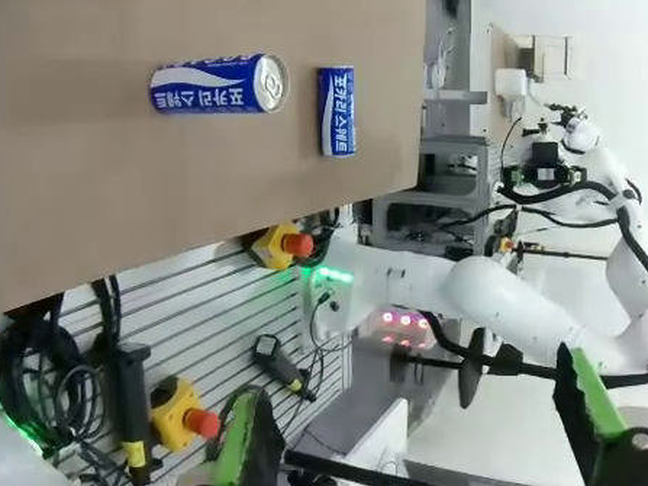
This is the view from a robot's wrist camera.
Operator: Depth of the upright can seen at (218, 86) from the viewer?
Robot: The depth is 439 mm.
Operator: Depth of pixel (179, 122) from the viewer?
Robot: The depth is 524 mm.
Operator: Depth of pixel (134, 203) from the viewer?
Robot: The depth is 489 mm.
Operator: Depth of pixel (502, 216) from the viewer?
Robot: The depth is 2686 mm.
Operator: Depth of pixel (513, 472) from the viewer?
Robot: The depth is 3442 mm.
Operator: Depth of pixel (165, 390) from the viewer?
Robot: The depth is 715 mm.
